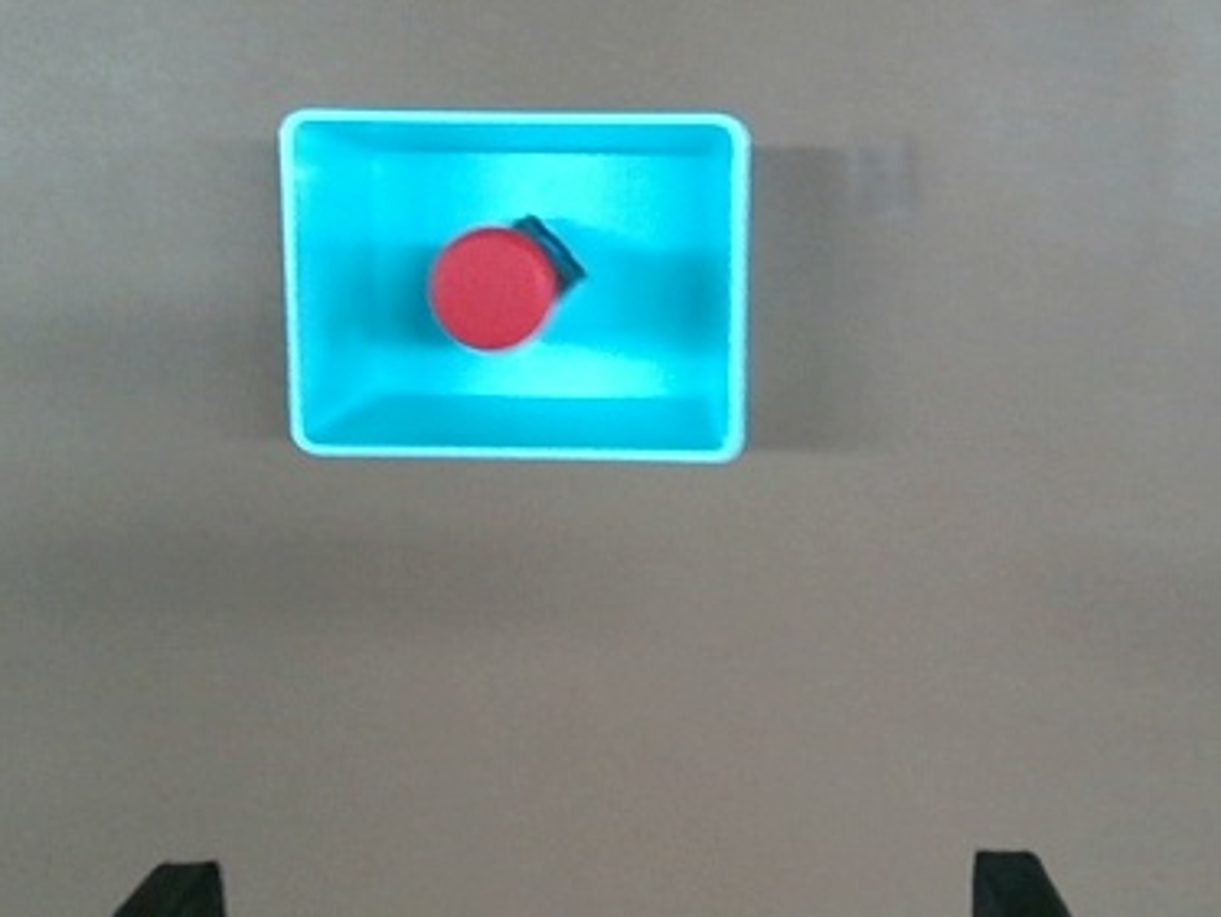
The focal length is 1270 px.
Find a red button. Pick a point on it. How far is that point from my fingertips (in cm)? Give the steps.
Where the fingertips would meet: pixel (606, 887), depth: about 16.4 cm
Red button: pixel (491, 279), depth: about 38.6 cm
Forward = object depth - fingertip depth = 38.6 - 16.4 = 22.2 cm
Right of the fingertips: about -4.9 cm
Down from the fingertips: about -10.2 cm
Total distance = sqrt(forward^2 + right^2 + down^2) = sqrt(22.2^2 + (-4.9)^2 + (-10.2)^2) = 24.9 cm
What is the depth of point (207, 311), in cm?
46.8
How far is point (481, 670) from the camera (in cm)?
48.9
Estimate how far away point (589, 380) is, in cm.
47.1
